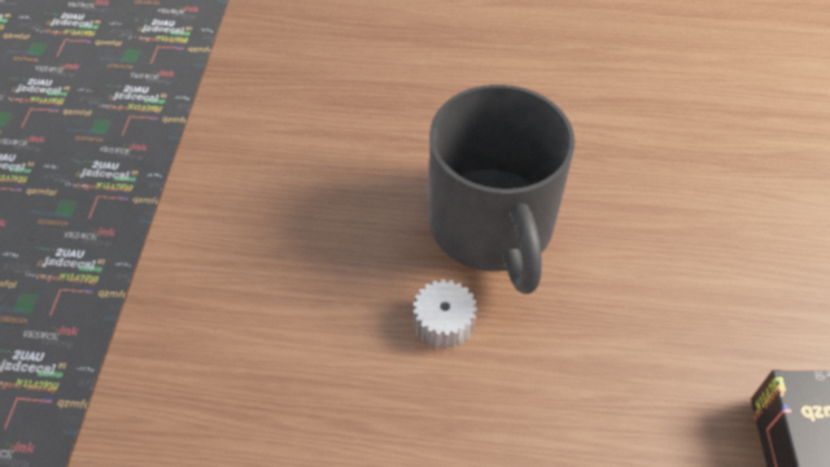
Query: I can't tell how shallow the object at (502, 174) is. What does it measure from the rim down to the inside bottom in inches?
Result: 2.7
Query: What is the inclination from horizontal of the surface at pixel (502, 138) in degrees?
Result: 89
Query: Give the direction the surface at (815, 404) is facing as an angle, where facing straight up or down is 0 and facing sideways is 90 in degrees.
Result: 0
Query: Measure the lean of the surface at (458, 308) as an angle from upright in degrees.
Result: 90
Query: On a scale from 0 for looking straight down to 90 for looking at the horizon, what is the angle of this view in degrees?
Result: 35
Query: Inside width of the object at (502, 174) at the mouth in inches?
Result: 2.7
